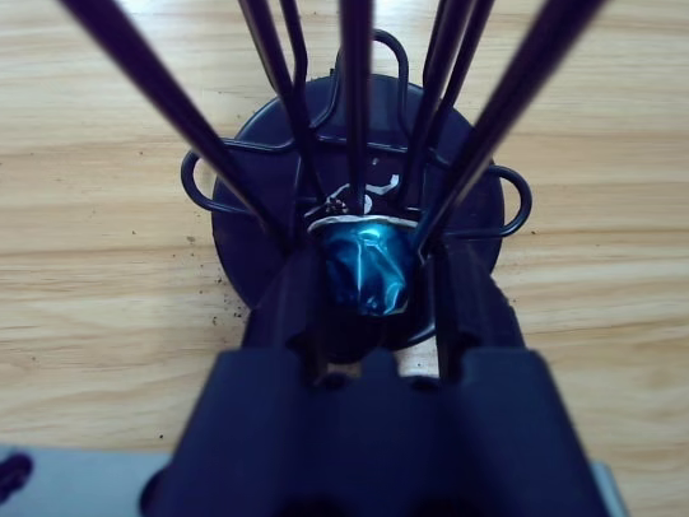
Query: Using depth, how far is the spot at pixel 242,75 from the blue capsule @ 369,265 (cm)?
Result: 10 centimetres
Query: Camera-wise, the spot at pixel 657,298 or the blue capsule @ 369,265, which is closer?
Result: the blue capsule @ 369,265
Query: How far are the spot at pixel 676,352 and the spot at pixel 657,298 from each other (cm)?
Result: 2 centimetres
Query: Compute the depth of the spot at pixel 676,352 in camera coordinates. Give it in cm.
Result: 14 centimetres
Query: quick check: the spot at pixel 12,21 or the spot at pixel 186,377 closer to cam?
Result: the spot at pixel 186,377
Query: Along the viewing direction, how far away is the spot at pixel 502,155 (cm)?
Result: 16 centimetres
